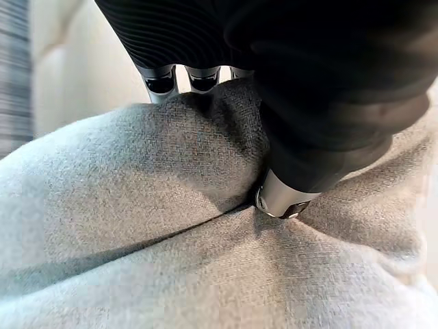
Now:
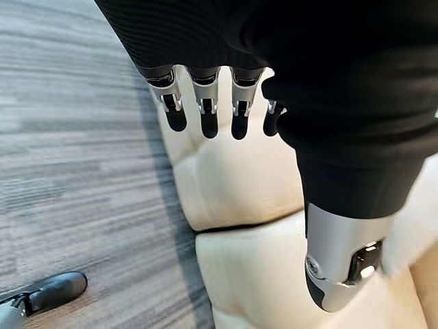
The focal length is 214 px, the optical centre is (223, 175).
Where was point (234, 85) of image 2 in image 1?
moved
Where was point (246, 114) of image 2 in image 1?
moved
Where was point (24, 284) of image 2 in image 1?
out of view
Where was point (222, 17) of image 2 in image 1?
on the gripper
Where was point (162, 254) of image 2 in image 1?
out of view
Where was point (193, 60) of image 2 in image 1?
on the gripper
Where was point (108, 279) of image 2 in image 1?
out of view
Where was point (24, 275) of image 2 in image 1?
out of view
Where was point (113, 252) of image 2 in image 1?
out of view
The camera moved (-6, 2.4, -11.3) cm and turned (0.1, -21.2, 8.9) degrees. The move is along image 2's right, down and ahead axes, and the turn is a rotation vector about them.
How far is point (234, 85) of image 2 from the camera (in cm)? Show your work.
In image 1: it moved, so can't triangulate
Estimated depth ~ 14.3 cm
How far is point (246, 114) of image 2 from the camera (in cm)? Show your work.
In image 1: it moved, so can't triangulate
Estimated depth ~ 17.5 cm
